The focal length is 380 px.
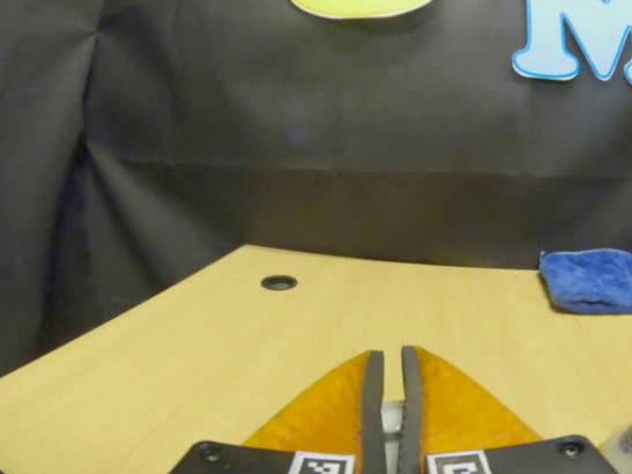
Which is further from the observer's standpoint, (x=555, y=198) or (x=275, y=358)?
(x=555, y=198)

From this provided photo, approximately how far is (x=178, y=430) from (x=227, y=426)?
0.043 meters

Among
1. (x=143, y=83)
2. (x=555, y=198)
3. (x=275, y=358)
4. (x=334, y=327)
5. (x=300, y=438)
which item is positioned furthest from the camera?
(x=143, y=83)

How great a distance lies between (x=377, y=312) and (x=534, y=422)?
0.275 meters

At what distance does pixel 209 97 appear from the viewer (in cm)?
63.2

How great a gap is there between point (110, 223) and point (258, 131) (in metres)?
0.426

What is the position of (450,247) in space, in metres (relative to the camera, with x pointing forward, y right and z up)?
(0.635, 0.240, -0.026)

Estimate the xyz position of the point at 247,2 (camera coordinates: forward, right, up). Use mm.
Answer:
(558, -153, 487)

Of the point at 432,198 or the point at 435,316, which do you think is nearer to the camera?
the point at 435,316

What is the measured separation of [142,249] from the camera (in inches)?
30.01

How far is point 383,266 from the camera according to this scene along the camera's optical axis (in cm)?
65.9

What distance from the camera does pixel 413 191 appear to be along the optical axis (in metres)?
0.612

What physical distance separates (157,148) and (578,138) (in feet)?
2.628

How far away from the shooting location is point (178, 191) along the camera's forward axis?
2.386ft

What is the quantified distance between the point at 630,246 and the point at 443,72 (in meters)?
0.518

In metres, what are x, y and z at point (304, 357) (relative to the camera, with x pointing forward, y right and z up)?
(0.384, -0.017, -0.149)

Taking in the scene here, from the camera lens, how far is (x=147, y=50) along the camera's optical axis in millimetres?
624

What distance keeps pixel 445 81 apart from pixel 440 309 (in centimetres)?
41.7

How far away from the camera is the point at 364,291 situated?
0.556 meters

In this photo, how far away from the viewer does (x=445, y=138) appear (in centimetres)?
56.5

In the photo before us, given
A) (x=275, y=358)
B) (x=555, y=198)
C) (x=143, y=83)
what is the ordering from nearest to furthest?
(x=275, y=358) → (x=555, y=198) → (x=143, y=83)

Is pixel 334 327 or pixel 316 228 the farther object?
pixel 316 228

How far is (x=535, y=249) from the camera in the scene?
583 millimetres
